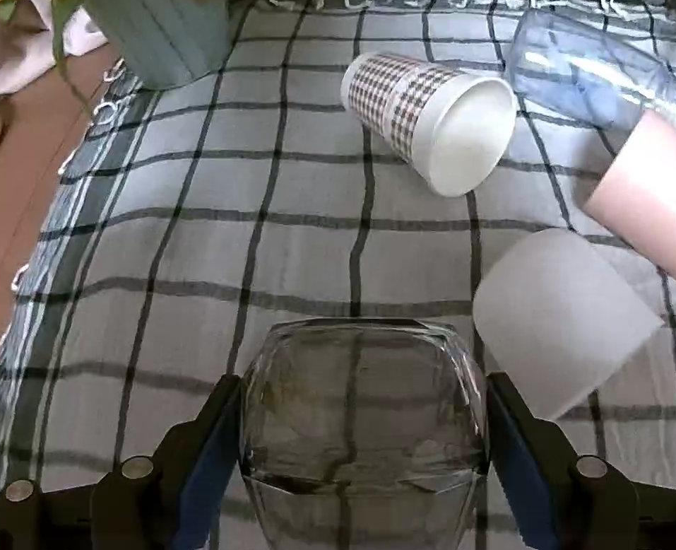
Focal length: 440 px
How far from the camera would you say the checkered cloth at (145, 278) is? Approximately 24.2 cm.
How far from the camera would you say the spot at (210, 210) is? Approximately 26.3 cm.
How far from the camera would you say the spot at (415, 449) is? Approximately 8.8 cm.
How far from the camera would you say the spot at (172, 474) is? Approximately 7.2 cm.
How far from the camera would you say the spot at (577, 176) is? Approximately 24.4 cm.
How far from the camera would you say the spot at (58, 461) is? Approximately 19.2 cm.
